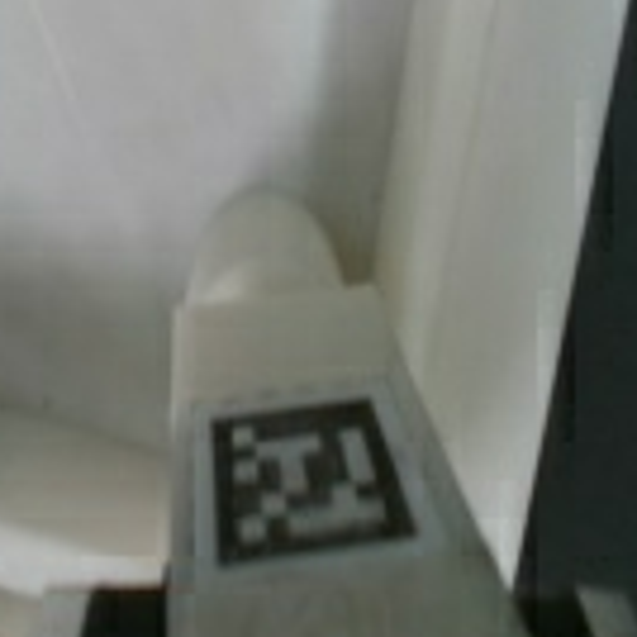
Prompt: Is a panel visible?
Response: yes

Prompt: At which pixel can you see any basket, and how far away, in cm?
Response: not in frame

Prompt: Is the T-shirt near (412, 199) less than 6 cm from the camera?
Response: not found

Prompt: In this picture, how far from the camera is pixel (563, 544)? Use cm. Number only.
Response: 16.9

